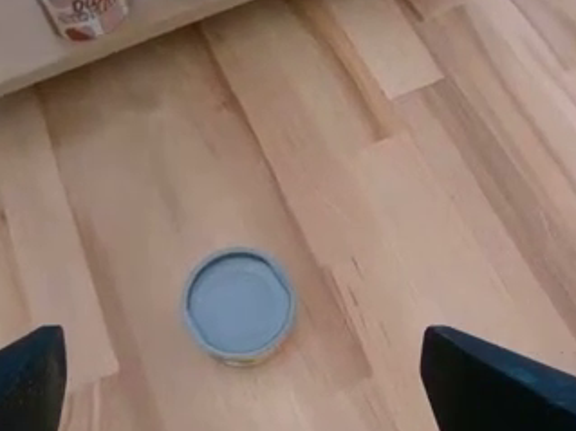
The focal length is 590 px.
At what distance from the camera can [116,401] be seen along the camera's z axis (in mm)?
336

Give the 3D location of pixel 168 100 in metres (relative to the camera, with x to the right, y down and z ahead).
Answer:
(-0.088, -0.084, 0.425)

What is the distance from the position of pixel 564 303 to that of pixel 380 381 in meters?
0.11

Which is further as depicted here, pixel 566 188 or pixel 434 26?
pixel 434 26

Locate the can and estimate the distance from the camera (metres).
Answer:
[241,305], 0.332 metres

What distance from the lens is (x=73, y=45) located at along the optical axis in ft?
1.28

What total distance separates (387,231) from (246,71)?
158 mm

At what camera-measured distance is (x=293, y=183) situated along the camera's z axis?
1.293 feet

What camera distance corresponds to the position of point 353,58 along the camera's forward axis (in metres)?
0.43

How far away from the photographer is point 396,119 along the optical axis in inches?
16.22

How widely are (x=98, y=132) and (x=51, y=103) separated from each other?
5.0 centimetres

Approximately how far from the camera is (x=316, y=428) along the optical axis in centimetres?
32.9

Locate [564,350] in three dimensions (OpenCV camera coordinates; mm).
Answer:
(151, 76, 346)

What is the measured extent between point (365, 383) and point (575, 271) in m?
0.14

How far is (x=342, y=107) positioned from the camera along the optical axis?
1.370 ft

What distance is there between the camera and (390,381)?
34.0 centimetres

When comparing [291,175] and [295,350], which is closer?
[295,350]

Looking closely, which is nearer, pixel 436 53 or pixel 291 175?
pixel 291 175
